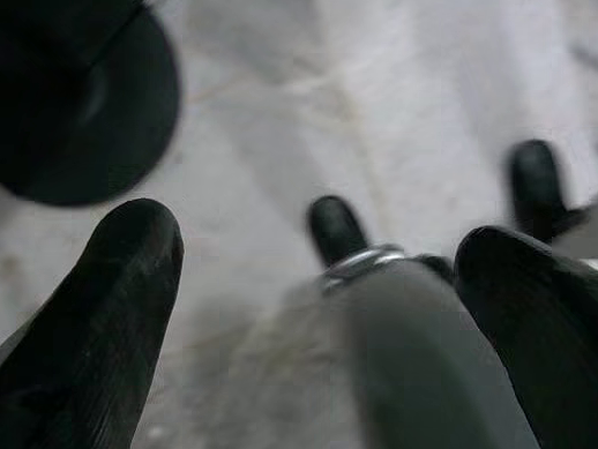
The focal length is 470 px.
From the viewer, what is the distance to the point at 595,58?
1.935 ft

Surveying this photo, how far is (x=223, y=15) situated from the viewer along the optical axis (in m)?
0.581

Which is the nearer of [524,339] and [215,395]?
[524,339]

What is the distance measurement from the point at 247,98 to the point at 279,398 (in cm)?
40.1

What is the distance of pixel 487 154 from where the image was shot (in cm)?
60.1

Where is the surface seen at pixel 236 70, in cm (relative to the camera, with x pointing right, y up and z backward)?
(-8.0, 19.4, -58.9)

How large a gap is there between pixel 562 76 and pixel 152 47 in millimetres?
518

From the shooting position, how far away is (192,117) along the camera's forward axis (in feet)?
1.947

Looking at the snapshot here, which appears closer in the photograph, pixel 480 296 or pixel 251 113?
pixel 480 296

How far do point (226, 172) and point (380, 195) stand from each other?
7.92 inches

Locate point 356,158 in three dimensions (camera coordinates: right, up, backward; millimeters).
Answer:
(74, 84, -602)

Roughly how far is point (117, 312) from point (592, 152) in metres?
0.680

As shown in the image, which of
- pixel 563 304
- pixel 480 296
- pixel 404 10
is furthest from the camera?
pixel 404 10

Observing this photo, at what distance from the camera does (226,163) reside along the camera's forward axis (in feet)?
1.971

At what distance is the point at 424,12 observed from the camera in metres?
0.583

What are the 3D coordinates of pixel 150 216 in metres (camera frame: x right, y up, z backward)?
(-0.029, 0.002, -0.092)

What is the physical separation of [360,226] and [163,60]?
0.325 m

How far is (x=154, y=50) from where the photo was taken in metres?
0.568

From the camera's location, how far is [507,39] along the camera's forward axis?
0.587 meters

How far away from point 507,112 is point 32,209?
0.629m

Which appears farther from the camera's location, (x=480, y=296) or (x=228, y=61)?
(x=228, y=61)

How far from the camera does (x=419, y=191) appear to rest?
0.606 meters

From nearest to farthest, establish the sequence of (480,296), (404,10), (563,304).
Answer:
1. (563,304)
2. (480,296)
3. (404,10)
